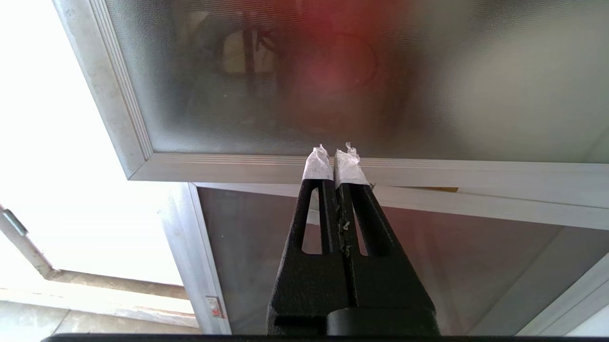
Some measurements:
In terms of distance to the camera, which is greater: the point at x=387, y=115 or the point at x=86, y=136? Answer: The point at x=86, y=136.
What's the camera depth reading for the small red label at pixel x=215, y=307? Answer: 59.8 centimeters.
Tell which is farther away: the point at x=588, y=48 or the point at x=184, y=193. Answer: The point at x=184, y=193.
